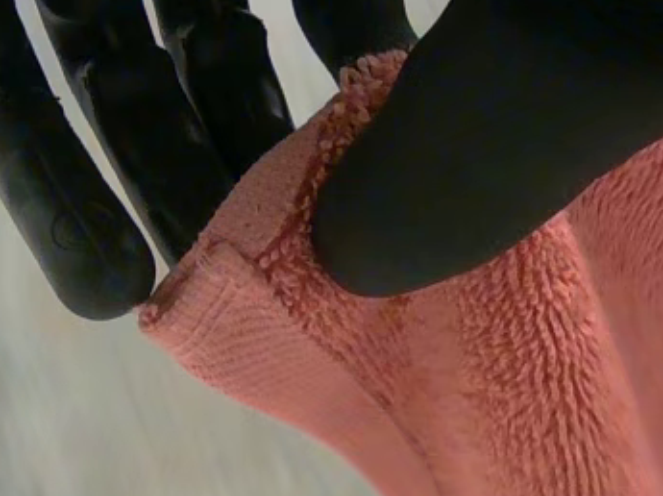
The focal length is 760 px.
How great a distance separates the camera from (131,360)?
0.587m

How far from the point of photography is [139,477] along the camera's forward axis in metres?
0.569

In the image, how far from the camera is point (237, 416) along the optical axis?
0.584 metres

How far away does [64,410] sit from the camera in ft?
1.888

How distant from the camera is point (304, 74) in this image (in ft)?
2.121

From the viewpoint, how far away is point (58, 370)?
0.582 m

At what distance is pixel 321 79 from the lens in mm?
647

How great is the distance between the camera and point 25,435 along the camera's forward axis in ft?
1.868

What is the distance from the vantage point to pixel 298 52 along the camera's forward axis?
651 mm
